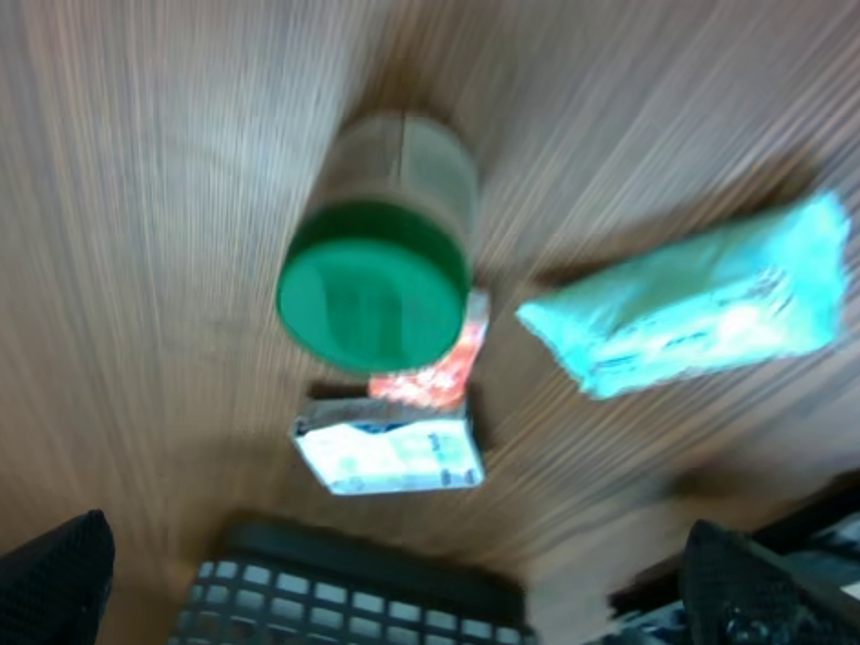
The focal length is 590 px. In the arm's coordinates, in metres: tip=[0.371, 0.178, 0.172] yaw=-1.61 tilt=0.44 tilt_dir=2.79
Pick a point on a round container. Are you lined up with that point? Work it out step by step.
Round container: at (375, 274)
Going straight down, the gripper lands at: (473, 50)
Offset right in the image ~ -0.023 m
Offset up in the image ~ -0.037 m
Image right, in the arm's axes = (cos(yaw), sin(yaw)) = (cos(-1.61), sin(-1.61)) = (-0.039, -0.999)
Image up, in the arm's axes = (-sin(yaw), cos(yaw)) = (0.999, -0.039)
Move = offset right * image right + offset up * image up = -0.023 * (-0.039, -0.999) + (-0.037) * (0.999, -0.039) = (-0.036, 0.024) m
New position = tip + move = (0.371, 0.178) + (-0.036, 0.024) = (0.335, 0.202) m
Length of the move = sqrt((-0.036)**2 + 0.024**2) = 0.043 m
Lined up (within 0.02 m)? 0.043 >= 0.02, so no
